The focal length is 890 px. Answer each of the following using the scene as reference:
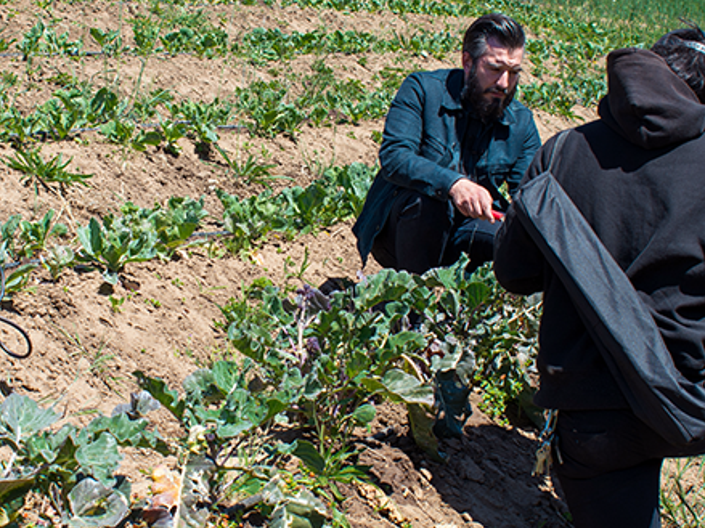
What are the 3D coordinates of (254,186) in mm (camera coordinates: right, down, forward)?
(-566, -442, 5074)

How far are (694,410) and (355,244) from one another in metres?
2.59

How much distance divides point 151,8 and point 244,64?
1.28 meters

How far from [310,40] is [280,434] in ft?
17.9

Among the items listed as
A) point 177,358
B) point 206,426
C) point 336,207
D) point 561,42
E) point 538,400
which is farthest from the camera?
point 561,42

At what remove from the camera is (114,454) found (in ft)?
6.19

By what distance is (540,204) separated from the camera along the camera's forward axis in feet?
8.41

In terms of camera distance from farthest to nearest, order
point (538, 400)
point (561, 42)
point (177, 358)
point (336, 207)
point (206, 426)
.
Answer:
point (561, 42) > point (336, 207) > point (177, 358) > point (538, 400) > point (206, 426)

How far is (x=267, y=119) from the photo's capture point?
5.61 metres

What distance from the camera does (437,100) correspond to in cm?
381

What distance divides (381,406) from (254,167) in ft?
6.99

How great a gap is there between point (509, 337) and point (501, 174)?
836mm

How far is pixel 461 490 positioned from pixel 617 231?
108 cm

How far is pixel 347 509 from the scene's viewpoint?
106 inches

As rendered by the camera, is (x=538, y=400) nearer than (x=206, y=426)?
No

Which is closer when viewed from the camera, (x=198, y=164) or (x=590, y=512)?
(x=590, y=512)

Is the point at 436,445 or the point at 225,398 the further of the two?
the point at 436,445

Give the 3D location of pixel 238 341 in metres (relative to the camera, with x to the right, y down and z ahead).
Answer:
(-0.35, 0.24, 2.72)

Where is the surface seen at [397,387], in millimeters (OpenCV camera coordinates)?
(131, 374, 2721)

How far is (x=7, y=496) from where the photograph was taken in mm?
1805

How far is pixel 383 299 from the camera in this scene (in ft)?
10.2

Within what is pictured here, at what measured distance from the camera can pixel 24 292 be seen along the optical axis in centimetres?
330

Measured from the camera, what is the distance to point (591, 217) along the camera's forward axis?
257cm
